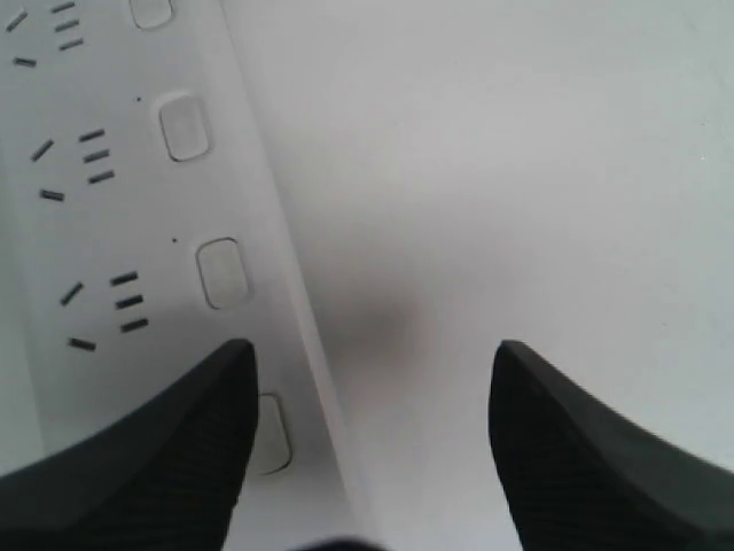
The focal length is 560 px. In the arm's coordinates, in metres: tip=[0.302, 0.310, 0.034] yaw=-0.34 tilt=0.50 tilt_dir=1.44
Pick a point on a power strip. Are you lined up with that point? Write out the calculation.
Power strip: pixel (146, 240)
Spot straight below the gripper: (385, 389)
Offset right in the image ≈ -0.063 m
Offset up in the image ≈ 0.039 m
Image right, in the arm's axes = (cos(yaw), sin(yaw)) = (cos(-0.34), sin(-0.34)) = (0.943, -0.333)
Image up, in the arm's axes = (-sin(yaw), cos(yaw)) = (0.333, 0.943)
Move = offset right · image right + offset up · image up = -0.063 · (0.943, -0.333) + 0.039 · (0.333, 0.943) = (-0.046, 0.058) m
Target = tip + move = (0.302, 0.310) + (-0.046, 0.058) = (0.256, 0.368) m
Length of the move = √((-0.046)² + 0.058²) = 0.074 m
Lined up (within 0.02 m)? 0.074 ≥ 0.02, so no
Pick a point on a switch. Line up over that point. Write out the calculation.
Switch: pixel (181, 115)
Spot straight below the gripper: (385, 389)
Offset right in the image ≈ -0.056 m
Offset up in the image ≈ 0.076 m
Image right, in the arm's axes = (cos(yaw), sin(yaw)) = (cos(-0.34), sin(-0.34)) = (0.943, -0.333)
Image up, in the arm's axes = (-sin(yaw), cos(yaw)) = (0.333, 0.943)
Move = offset right · image right + offset up · image up = -0.056 · (0.943, -0.333) + 0.076 · (0.333, 0.943) = (-0.028, 0.090) m
Target = tip + move = (0.302, 0.310) + (-0.028, 0.090) = (0.274, 0.400) m
Length of the move = √((-0.028)² + 0.090²) = 0.094 m
Lined up before moving (within 0.02 m)? 0.094 ≥ 0.02, so no
